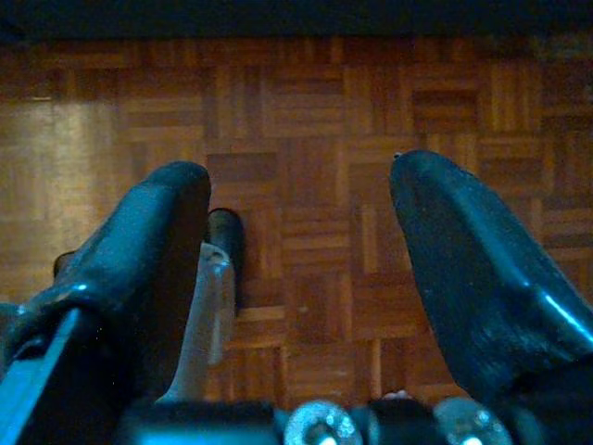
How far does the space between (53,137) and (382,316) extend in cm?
66.9

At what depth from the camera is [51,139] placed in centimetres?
63.9

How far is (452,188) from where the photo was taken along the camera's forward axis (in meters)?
0.07

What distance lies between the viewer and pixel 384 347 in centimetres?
70.8

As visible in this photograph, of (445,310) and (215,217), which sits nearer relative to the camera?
(445,310)

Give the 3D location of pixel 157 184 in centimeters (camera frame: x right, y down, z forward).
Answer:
(-2.6, -0.6, 7.3)

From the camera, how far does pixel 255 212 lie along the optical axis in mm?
679

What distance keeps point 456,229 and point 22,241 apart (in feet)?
2.48

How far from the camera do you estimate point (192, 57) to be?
2.153 ft

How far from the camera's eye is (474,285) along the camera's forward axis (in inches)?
2.45

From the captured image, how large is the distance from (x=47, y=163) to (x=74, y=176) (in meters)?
0.05

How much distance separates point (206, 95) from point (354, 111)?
0.27m

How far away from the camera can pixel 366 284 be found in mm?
700

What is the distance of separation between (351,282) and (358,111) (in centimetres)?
31.7

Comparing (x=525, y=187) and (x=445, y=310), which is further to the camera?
(x=525, y=187)

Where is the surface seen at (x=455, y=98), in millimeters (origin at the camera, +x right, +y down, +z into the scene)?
(307, -222, 701)

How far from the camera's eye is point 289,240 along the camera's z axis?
2.249 ft

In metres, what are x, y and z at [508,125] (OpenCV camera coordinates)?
(0.414, -0.174, 0.711)

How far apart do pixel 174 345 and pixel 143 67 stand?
0.69 meters

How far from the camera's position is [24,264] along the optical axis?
63.9cm

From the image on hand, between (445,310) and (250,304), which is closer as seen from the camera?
(445,310)
